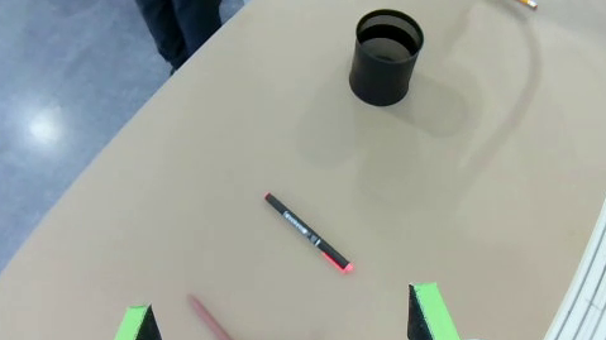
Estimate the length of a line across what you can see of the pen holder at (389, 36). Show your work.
Physical size ≈ 7.3 cm
Opposite edges: (354, 50), (413, 65)
Apparent size = √((413 − 354)² + (65 − 50)²) = 61 px
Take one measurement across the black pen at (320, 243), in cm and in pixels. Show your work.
Physical size ≈ 13.5 cm
Opposite edges: (266, 195), (350, 271)
Apparent size = √((350 − 266)² + (271 − 195)²) = 113 px
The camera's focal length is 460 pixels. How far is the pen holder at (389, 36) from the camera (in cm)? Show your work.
Distance = focal length × physical size / apparent size = 460 × 7.3 / 61 = 55.0 cm
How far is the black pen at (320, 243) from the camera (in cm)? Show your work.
Distance = focal length × physical size / apparent size = 460 × 13.5 / 113 = 55.0 cm
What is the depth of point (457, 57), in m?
0.62
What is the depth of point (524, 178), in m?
0.55
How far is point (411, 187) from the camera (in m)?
0.55
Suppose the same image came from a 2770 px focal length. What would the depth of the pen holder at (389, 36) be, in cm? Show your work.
Distance = focal length × physical size / apparent size = 2770 × 7.3 / 61 = 331.5 cm
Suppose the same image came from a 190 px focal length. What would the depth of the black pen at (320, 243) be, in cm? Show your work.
Distance = focal length × physical size / apparent size = 190 × 13.5 / 113 = 22.7 cm
